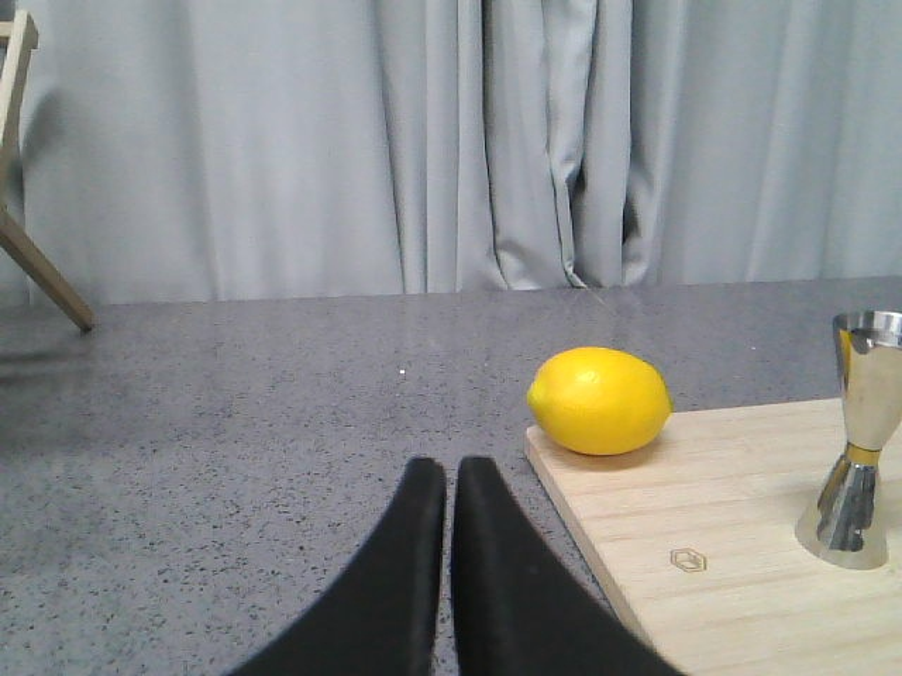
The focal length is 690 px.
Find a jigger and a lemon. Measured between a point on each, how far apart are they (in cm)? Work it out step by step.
Jigger: pixel (840, 527), depth ≈ 33.4 cm
Lemon: pixel (599, 400), depth ≈ 38.5 cm
Offset in the image plane ≈ 11.6 cm
Depth offset = 38.5 − 33.4 = 5.1 cm
Total distance = √(offset in the image plane² + depth offset²) = √(11.6² + 5.1²) = 12.7 cm
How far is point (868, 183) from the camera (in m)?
0.824
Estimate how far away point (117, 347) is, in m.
0.616
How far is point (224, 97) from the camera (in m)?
0.688
